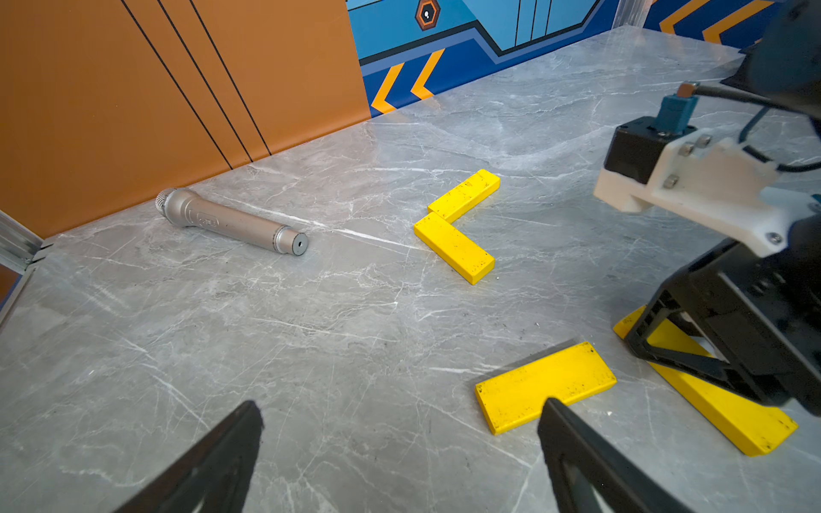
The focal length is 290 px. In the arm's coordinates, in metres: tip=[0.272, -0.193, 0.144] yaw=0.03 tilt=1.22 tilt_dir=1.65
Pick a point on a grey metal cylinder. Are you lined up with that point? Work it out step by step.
Grey metal cylinder: at (186, 209)
Where the gripper would land if lowered straight down: (426, 474)
Offset right in the image ≈ -0.289 m
Offset up in the image ≈ 0.258 m
Image right, in the arm's axes = (cos(yaw), sin(yaw)) = (cos(0.03), sin(0.03)) = (1.000, 0.030)
Image up, in the arm's axes = (-sin(yaw), cos(yaw)) = (-0.030, 1.000)
Move = offset right × image right + offset up × image up = -0.289 × (1.000, 0.030) + 0.258 × (-0.030, 1.000) = (-0.297, 0.249) m
Goal = tip + move = (0.272, -0.193) + (-0.297, 0.249) = (-0.025, 0.056) m
Length of the move = √((-0.297)² + 0.249²) = 0.388 m
Lined up (within 0.02 m)? 0.388 ≥ 0.02, so no
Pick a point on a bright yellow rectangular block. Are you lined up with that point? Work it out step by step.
Bright yellow rectangular block: at (477, 187)
Where the gripper would land if lowered straight down: (426, 474)
Offset right in the image ≈ 0.076 m
Offset up in the image ≈ 0.252 m
Image right, in the arm's axes = (cos(yaw), sin(yaw)) = (cos(0.03), sin(0.03)) = (1.000, 0.030)
Image up, in the arm's axes = (-sin(yaw), cos(yaw)) = (-0.030, 1.000)
Move = offset right × image right + offset up × image up = 0.076 × (1.000, 0.030) + 0.252 × (-0.030, 1.000) = (0.068, 0.254) m
Goal = tip + move = (0.272, -0.193) + (0.068, 0.254) = (0.340, 0.061) m
Length of the move = √(0.068² + 0.254²) = 0.263 m
Lined up (within 0.02 m)? 0.263 ≥ 0.02, so no
